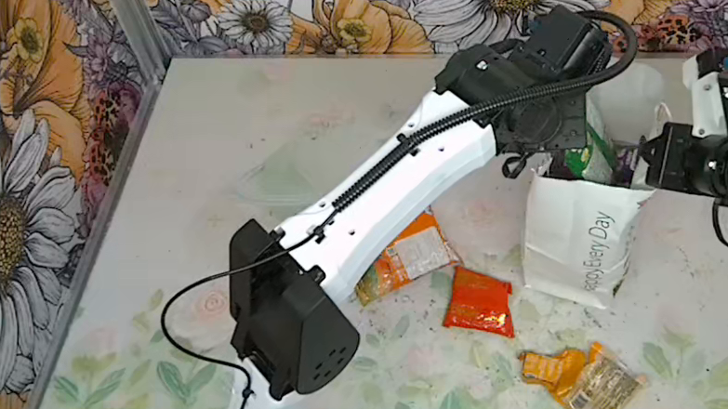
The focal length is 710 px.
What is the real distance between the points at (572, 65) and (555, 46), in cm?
2.8
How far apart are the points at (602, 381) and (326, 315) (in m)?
0.49
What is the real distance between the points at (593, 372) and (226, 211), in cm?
56.5
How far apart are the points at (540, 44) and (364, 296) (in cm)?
46.9
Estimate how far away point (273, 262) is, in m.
0.50
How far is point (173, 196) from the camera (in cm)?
104.5
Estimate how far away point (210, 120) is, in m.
1.14
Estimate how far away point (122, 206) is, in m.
1.03
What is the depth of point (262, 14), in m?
1.19
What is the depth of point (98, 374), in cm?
87.6
